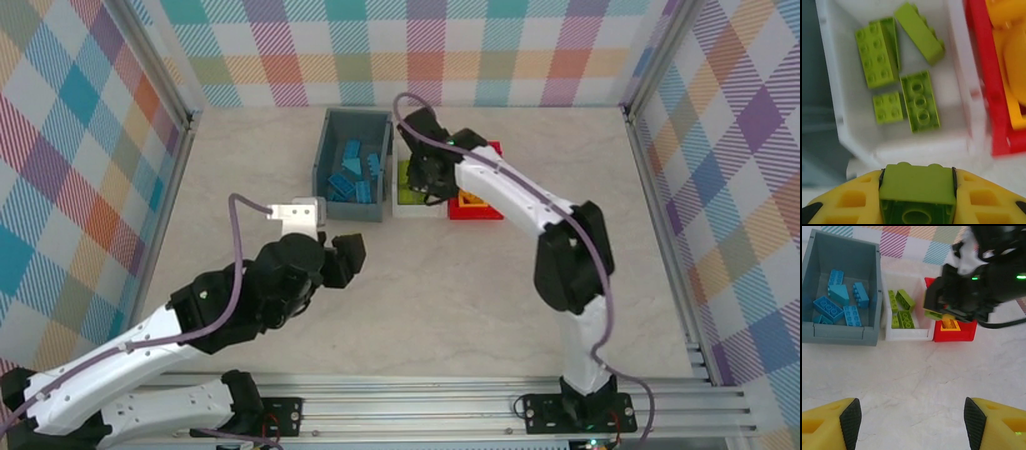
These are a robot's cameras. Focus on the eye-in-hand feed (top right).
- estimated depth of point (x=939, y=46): 18.4 centimeters.
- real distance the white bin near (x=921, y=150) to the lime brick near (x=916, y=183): 10.4 centimeters.
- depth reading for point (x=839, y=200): 6.2 centimeters.
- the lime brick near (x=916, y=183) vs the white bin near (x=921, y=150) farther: The white bin.
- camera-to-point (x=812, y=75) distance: 15.8 centimeters.
